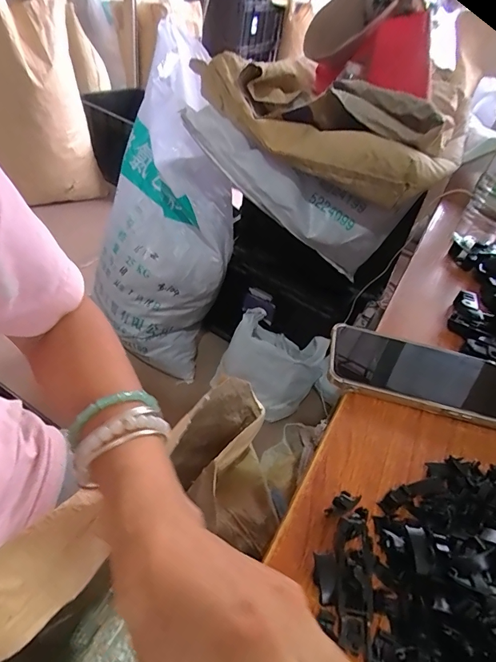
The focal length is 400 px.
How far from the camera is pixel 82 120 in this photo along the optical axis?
1.521 m

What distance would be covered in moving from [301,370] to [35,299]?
799 mm

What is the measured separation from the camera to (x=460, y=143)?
786mm

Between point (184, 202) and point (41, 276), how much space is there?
631mm

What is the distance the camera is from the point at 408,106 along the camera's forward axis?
677 mm

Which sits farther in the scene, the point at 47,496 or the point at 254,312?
the point at 254,312

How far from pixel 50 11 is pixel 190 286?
1.021m

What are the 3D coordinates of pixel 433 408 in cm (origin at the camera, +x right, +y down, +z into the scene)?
(16.2, 6.7, 35.0)

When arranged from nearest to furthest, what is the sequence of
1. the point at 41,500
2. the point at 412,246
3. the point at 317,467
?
the point at 317,467
the point at 41,500
the point at 412,246

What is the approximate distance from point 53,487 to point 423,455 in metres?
0.313

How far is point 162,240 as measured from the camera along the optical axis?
3.060ft

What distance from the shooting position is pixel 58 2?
1264 millimetres

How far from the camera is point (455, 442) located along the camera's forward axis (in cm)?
33.4

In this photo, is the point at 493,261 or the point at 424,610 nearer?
the point at 424,610

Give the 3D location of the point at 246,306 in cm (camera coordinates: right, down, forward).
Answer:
(-0.6, -6.9, 114.8)

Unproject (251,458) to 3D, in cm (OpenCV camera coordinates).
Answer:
(0.3, 12.2, 38.2)

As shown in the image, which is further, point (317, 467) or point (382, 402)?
point (382, 402)

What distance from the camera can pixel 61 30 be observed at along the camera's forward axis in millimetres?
1315

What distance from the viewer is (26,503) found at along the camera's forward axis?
1.074ft

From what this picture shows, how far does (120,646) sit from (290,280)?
0.826 metres

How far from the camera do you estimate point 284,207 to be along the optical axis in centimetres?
76.1

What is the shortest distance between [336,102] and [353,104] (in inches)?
1.20

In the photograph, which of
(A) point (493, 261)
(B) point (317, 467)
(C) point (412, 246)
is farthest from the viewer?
(C) point (412, 246)
